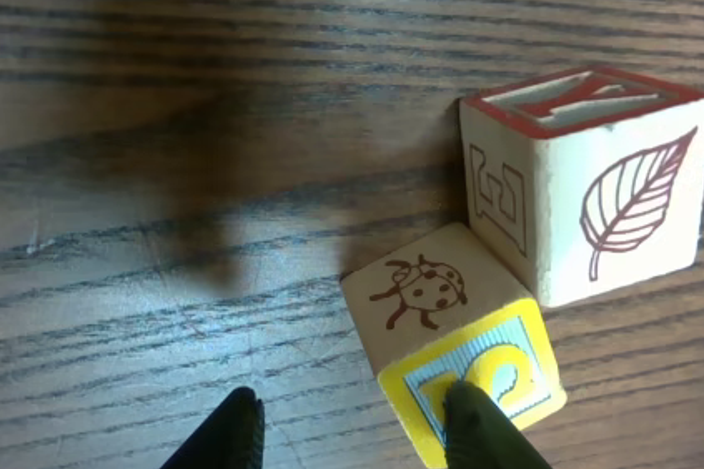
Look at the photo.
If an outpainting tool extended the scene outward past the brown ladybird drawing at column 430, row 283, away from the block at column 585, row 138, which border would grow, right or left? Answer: Left
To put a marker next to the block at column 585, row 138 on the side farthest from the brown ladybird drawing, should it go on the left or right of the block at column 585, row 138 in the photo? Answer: Right
